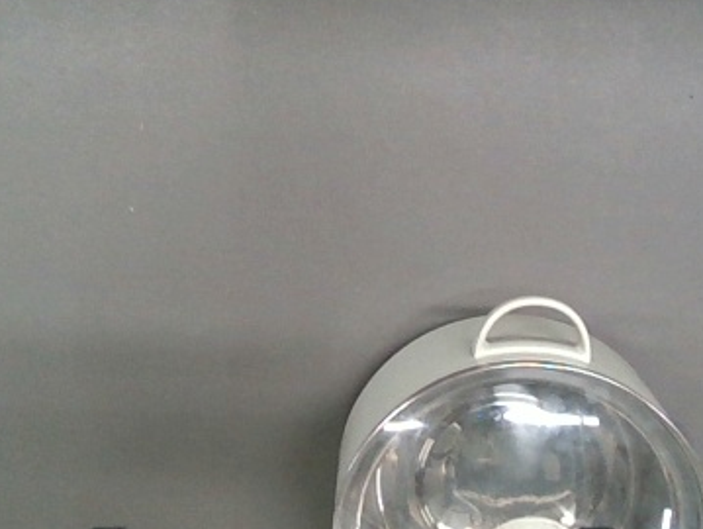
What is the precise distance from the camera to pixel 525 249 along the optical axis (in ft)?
1.866

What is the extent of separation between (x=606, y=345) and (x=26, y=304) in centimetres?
45.0

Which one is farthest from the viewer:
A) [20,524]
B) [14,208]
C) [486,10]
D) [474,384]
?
[20,524]

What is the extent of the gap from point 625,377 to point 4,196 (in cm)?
46.7

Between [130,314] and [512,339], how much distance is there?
0.297 meters

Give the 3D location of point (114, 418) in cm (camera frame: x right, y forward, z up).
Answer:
(-18.7, 60.7, -12.2)

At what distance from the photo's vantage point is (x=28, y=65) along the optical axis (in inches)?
22.35

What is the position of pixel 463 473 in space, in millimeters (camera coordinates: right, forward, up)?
(86, 572, -160)

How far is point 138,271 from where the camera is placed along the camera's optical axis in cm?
58.7

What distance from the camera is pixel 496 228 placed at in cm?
56.7

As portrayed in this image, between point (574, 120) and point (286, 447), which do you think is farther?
point (286, 447)

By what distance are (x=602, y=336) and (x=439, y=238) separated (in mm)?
148

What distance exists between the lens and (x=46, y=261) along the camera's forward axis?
1.935 feet

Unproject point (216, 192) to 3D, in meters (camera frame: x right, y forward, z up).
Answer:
(-0.100, 0.575, 0.053)

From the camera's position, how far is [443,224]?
569mm

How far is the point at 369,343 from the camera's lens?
1.925 ft

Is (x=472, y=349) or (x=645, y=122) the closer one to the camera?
(x=472, y=349)

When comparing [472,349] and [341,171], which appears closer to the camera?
[472,349]

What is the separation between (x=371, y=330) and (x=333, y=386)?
5.4cm

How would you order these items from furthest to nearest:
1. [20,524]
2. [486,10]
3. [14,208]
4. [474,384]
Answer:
1. [20,524]
2. [14,208]
3. [486,10]
4. [474,384]

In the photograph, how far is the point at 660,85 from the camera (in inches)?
21.44

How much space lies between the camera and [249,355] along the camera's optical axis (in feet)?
1.947

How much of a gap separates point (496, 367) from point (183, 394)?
0.881ft
